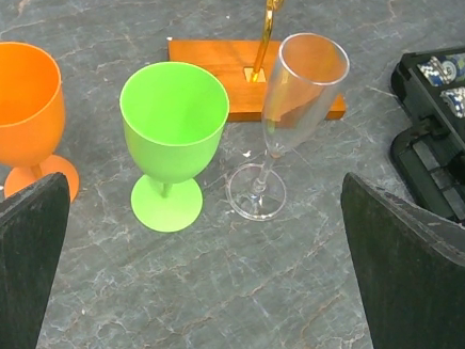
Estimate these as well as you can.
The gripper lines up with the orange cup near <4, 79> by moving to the left.
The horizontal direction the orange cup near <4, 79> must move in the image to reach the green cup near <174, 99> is right.
